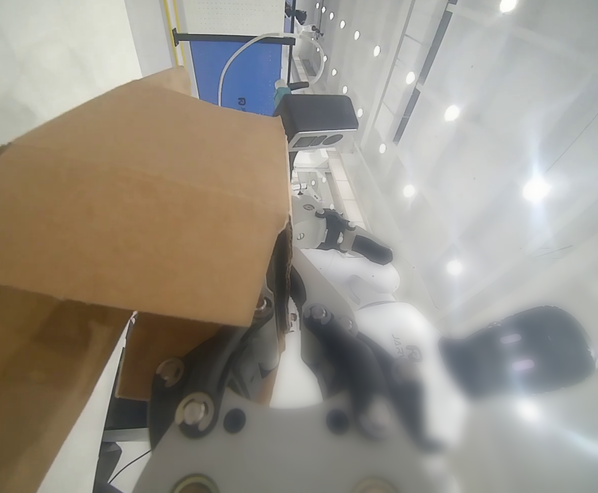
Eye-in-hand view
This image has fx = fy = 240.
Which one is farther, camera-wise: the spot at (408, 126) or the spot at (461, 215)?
spot at (408, 126)
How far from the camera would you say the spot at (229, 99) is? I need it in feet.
9.1
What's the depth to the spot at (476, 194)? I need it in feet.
13.3
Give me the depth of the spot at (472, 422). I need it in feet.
12.3
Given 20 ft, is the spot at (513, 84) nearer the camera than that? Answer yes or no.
yes
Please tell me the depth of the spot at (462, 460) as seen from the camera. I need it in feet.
12.4
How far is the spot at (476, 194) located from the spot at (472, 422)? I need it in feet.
12.4
